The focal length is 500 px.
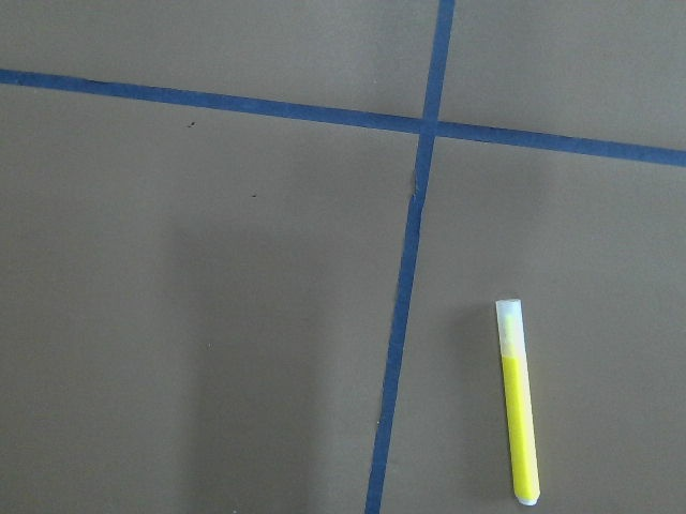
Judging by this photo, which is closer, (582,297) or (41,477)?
(582,297)

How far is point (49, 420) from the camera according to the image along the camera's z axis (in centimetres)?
34.8

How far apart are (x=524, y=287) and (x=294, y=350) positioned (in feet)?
0.523

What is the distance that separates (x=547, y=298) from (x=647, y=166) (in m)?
0.107

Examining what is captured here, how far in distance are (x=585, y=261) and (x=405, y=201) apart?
4.87 inches

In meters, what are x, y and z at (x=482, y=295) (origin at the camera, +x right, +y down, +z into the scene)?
(0.092, 0.026, 0.328)

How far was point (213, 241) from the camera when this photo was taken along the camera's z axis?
13.36 inches

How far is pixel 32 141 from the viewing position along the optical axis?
346mm

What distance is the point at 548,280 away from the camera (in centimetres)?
32.6

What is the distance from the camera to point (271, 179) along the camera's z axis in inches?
13.24

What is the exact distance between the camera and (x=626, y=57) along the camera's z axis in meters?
0.320

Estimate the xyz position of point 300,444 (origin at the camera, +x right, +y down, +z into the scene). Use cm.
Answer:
(-3.0, 12.9, 33.8)

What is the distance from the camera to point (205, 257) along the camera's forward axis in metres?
0.340

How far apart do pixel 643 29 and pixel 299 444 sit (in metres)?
0.356

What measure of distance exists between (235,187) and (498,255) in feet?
0.599

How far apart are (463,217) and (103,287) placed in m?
0.252

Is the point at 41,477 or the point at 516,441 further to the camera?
the point at 41,477

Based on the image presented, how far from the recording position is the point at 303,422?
33.7cm

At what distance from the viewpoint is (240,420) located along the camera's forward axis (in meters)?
0.340

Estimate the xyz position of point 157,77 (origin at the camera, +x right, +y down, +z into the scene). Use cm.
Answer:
(-12.8, -12.2, 34.0)
